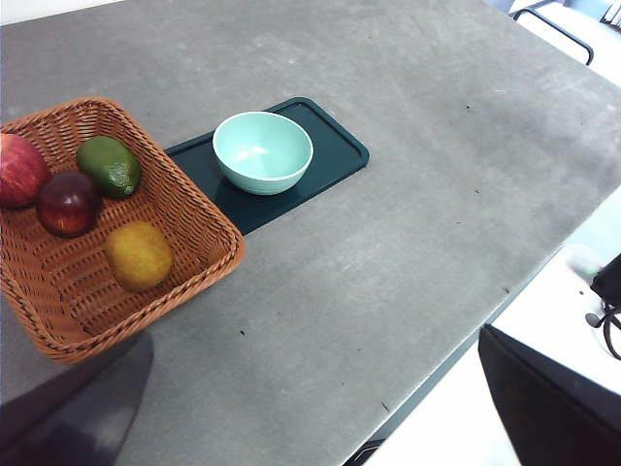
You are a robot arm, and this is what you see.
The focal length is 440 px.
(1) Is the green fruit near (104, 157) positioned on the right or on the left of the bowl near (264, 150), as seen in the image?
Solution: left
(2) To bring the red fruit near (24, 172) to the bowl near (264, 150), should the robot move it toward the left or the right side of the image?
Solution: right
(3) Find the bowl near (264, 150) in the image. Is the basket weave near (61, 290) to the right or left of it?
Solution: left
